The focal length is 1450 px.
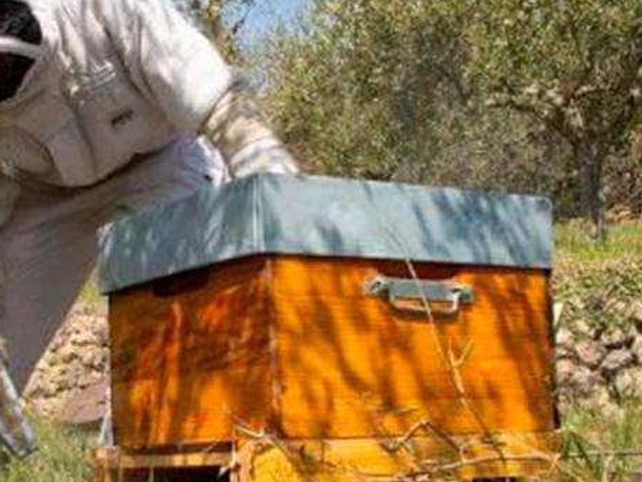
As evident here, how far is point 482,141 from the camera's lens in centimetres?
1835

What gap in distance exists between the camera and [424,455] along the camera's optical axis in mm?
2448

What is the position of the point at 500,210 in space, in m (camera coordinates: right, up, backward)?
(0.32, 0.06, -2.66)

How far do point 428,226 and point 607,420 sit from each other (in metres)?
3.48

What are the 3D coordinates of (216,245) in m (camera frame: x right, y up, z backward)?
(-0.18, -0.01, -2.48)

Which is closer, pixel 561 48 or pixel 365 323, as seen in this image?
pixel 365 323

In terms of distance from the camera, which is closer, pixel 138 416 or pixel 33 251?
pixel 138 416

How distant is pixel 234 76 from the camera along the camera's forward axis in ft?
10.4

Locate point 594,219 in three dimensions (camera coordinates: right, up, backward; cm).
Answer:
(239, 19, -1286)

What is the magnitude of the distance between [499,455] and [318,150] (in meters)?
16.2

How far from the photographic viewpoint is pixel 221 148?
123 inches

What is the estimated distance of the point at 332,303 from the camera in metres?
2.43

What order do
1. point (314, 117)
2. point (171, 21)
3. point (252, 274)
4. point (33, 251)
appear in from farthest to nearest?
1. point (314, 117)
2. point (33, 251)
3. point (171, 21)
4. point (252, 274)

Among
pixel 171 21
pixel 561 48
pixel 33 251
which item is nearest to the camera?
pixel 171 21

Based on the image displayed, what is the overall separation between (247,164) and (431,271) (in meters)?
0.60

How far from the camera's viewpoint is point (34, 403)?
39.1ft

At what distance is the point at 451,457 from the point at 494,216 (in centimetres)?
47

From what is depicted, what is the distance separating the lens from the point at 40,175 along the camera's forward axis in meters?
3.87

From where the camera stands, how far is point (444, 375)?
8.29 feet

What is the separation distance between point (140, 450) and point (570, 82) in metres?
11.3

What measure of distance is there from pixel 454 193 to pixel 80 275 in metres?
1.92

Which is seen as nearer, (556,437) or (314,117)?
(556,437)

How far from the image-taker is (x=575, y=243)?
440 inches
